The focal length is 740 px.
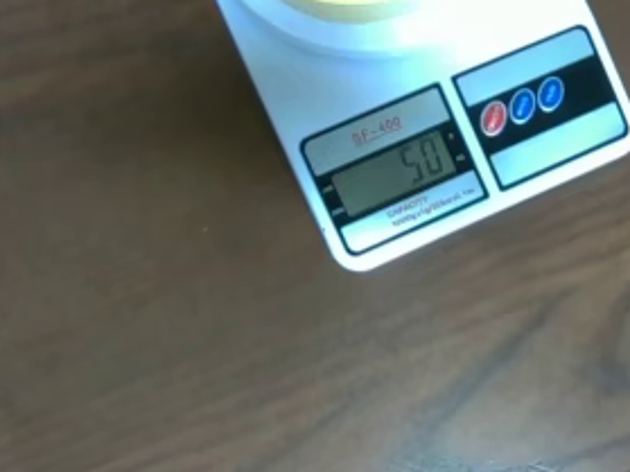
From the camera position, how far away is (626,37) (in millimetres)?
343

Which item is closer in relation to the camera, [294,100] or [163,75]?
[294,100]

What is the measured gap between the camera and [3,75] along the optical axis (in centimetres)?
36.6

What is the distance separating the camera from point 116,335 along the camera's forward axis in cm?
34.1

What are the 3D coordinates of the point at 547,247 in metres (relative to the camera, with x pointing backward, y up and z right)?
(-0.329, -0.005, 0.108)

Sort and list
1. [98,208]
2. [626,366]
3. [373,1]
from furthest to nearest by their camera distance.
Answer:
[98,208], [626,366], [373,1]

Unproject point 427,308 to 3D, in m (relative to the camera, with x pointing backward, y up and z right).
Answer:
(-0.330, -0.033, 0.052)

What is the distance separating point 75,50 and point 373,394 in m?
0.21

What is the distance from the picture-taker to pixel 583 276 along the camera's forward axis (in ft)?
1.07

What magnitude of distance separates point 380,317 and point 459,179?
0.07m

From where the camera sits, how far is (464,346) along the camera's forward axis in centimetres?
32.5

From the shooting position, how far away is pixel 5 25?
37.1 cm

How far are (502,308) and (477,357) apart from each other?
2.6 centimetres

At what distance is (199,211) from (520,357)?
159 millimetres

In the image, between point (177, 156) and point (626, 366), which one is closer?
point (626, 366)

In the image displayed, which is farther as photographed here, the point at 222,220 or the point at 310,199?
the point at 222,220

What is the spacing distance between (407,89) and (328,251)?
80 mm

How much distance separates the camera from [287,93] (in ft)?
1.08

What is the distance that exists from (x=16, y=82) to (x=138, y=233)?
0.290 feet

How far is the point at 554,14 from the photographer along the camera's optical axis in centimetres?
32.5

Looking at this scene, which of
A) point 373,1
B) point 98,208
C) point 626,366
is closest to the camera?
point 373,1

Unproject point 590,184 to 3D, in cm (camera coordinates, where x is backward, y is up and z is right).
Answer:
(-33.2, 2.5, 13.0)

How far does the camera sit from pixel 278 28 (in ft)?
1.07
